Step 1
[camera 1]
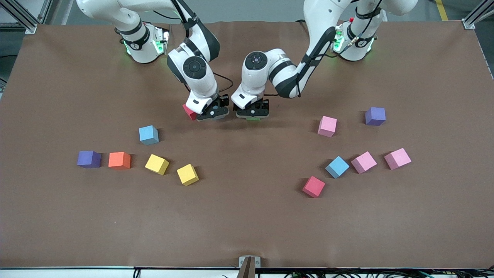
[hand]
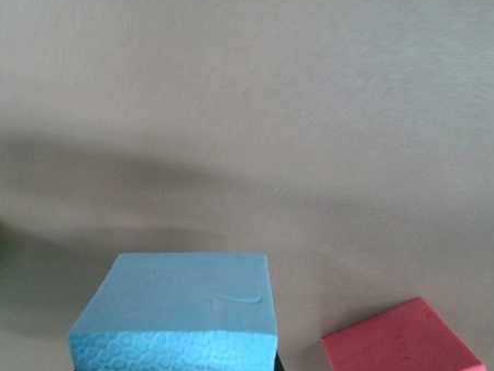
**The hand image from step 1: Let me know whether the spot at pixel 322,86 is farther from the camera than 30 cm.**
no

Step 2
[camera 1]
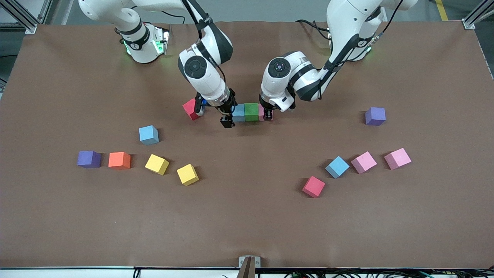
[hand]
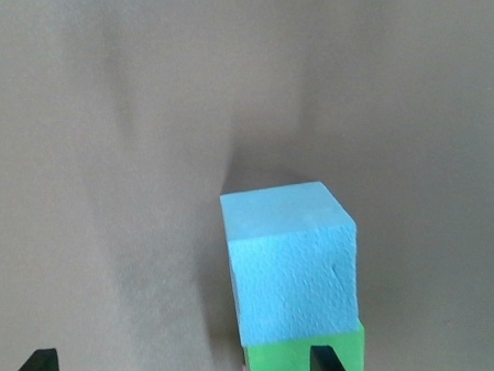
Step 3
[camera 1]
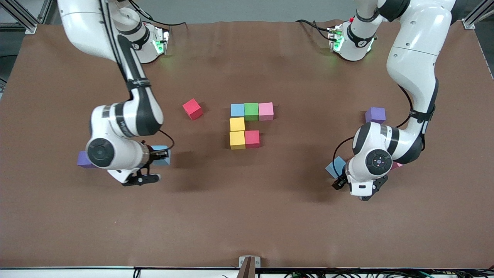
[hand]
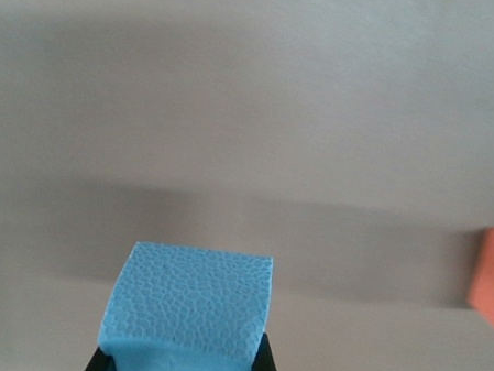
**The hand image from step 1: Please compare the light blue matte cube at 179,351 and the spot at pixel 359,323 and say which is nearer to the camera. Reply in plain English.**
The light blue matte cube at 179,351 is closest.

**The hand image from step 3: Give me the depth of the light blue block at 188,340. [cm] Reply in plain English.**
Its depth is about 14 cm.

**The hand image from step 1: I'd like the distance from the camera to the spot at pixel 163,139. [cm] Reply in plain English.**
It's roughly 21 cm from the lens.

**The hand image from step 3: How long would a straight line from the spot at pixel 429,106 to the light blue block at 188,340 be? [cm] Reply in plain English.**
Somewhere around 21 cm.

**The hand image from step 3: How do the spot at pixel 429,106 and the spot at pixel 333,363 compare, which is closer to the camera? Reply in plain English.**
The closer one is the spot at pixel 429,106.

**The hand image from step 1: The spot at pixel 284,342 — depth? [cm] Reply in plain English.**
24 cm or so.

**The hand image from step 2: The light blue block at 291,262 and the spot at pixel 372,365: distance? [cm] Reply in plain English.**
I'd say 16 cm.

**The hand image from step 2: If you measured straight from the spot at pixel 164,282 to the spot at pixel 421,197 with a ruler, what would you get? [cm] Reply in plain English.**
It's about 16 cm.

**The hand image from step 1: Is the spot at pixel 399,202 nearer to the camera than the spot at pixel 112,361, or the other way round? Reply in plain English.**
The spot at pixel 112,361, it seems.

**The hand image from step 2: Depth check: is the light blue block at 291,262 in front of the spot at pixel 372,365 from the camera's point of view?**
yes

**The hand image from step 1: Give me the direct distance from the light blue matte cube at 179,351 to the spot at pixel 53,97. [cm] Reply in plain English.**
approx 15 cm

